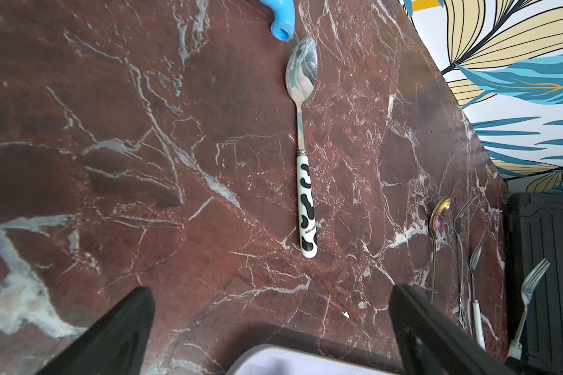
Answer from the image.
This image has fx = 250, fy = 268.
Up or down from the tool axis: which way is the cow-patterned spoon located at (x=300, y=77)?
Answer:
Up
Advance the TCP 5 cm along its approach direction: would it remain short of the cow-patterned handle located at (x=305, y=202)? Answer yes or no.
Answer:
Yes
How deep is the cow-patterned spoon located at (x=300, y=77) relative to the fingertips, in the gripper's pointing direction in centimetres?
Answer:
16.4 cm
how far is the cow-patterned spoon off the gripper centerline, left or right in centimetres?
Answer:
Right 2.6 cm
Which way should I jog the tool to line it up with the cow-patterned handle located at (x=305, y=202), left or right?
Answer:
Right
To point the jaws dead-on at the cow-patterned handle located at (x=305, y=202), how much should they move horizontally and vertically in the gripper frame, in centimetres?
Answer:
Right 3.0 cm, then down 4.5 cm
